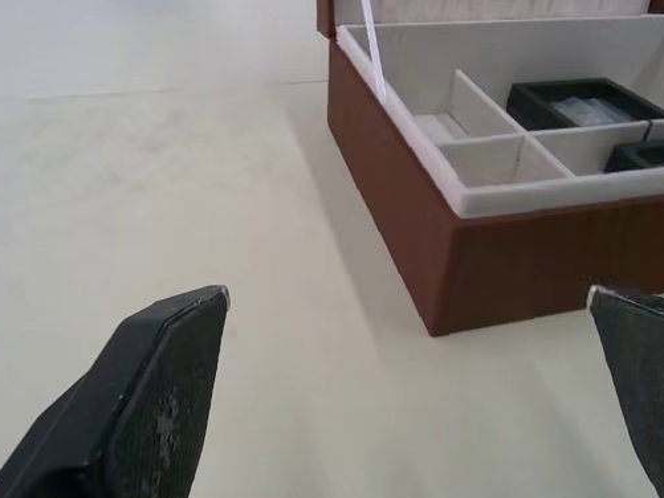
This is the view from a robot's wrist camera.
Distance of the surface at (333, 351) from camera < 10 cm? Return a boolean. false
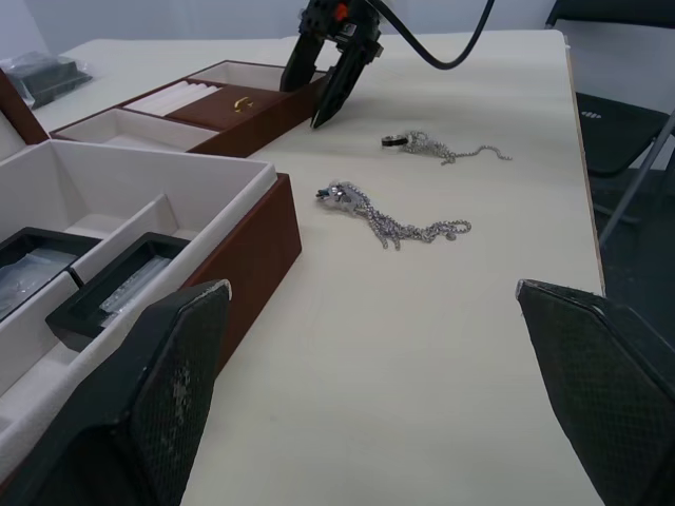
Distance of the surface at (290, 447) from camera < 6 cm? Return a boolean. false
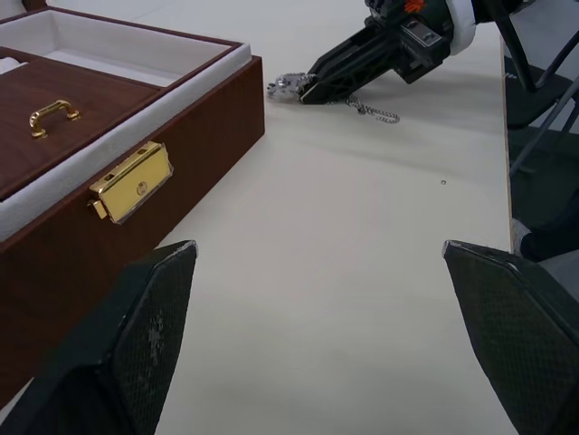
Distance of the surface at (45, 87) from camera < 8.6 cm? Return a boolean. false
